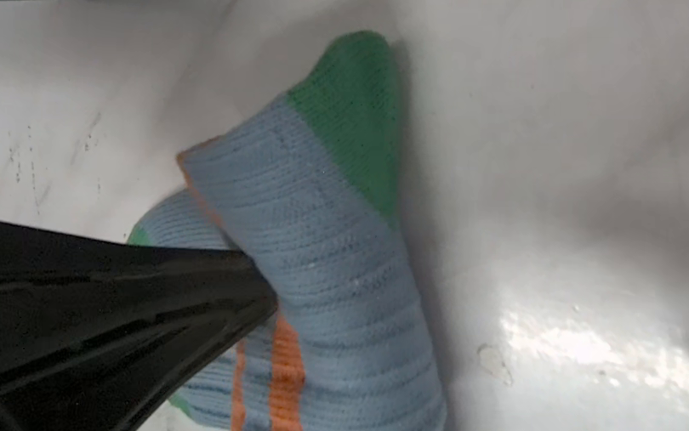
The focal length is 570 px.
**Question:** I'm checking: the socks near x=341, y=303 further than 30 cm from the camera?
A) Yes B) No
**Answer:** B

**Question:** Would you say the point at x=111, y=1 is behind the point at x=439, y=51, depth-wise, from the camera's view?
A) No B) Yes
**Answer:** B

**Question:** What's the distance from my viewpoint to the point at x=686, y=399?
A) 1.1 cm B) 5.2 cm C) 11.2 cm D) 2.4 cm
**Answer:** C

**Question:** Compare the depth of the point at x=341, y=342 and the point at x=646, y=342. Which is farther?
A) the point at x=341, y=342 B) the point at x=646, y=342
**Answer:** A

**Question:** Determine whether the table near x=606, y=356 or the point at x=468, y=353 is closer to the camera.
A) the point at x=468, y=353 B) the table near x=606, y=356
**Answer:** B

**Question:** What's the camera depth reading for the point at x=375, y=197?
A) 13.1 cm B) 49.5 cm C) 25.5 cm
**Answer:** A

